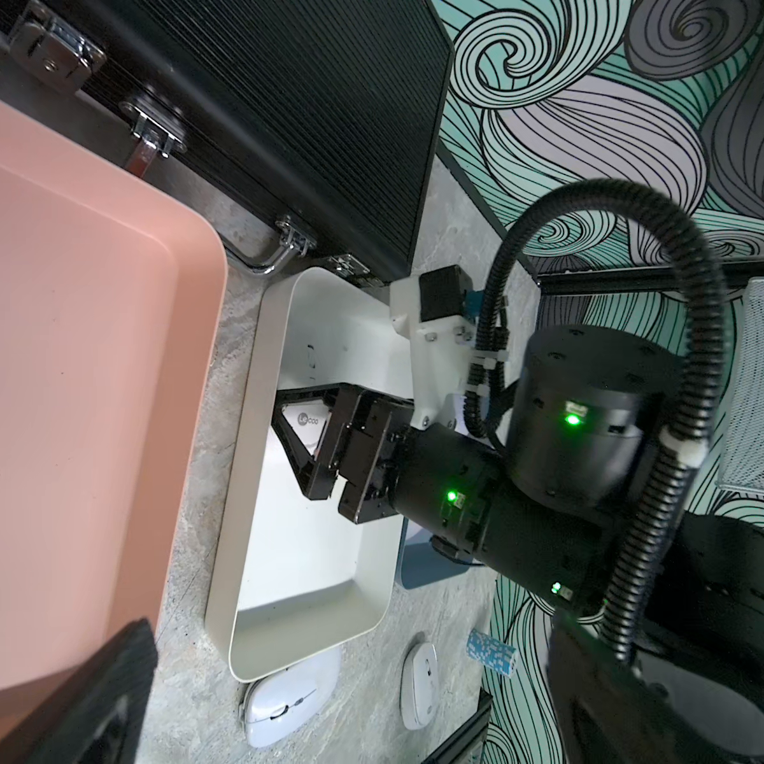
Question: How far left/right must the TCP travel to sit in line with the black case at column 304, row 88? No need to be exact. Write numbers in words.
Answer: Three centimetres to the left

Question: the move, not forward, that aims the claw at the white mice at column 291, row 693? No need to be exact. Write numbers in words.
Answer: Five centimetres to the left and twenty-seven centimetres down

Question: Distance the end effector must still advance to draw even with the black case? No need to be exact. Write numbers in words.
Answer: Twenty-three centimetres

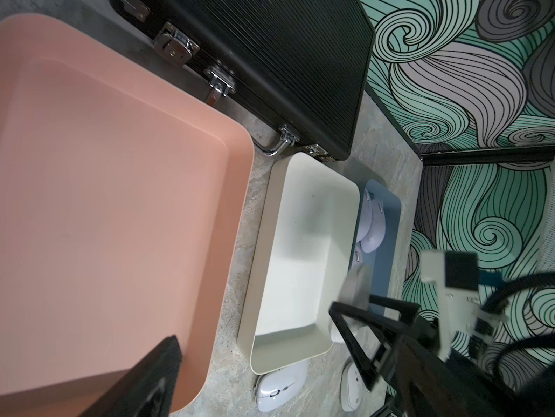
Question: How far left/right must the TCP travel to sit in line with the white mice at column 281, row 384? No need to be exact. Write numbers in words.
Answer: One centimetre to the left

Question: the move, not forward, that aims the claw at the black case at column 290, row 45? No need to be exact. Write numbers in words.
Answer: Zero centimetres to the right and twelve centimetres up

Question: Distance the end effector must still advance to draw even with the black case? No need to be exact. Write numbers in words.
Answer: Twenty-four centimetres

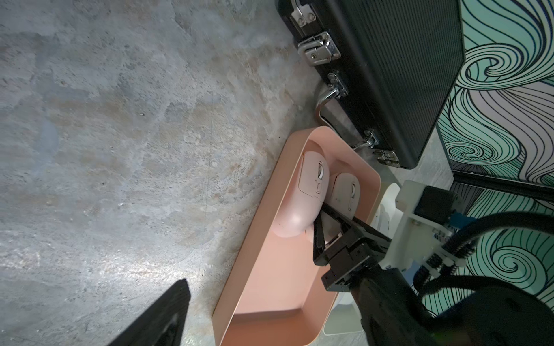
Question: How far left/right must the TCP travel to sit in line with the black case at column 399, row 40? No need to be exact. Write numbers in words.
Answer: Fourteen centimetres to the right

Question: Distance the end effector must still advance to draw even with the black case at column 399, row 40? No need to be exact. Write numbers in words.
Answer: Nineteen centimetres

